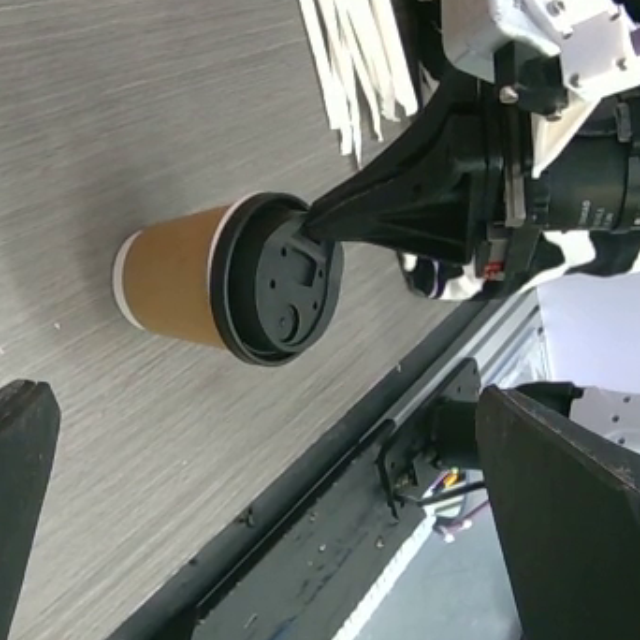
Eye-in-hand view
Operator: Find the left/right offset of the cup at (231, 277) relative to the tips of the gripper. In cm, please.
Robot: Left: 1.9 centimetres.
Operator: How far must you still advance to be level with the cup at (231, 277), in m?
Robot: Around 0.149 metres.
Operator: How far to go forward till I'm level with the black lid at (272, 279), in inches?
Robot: Around 6.0 inches.
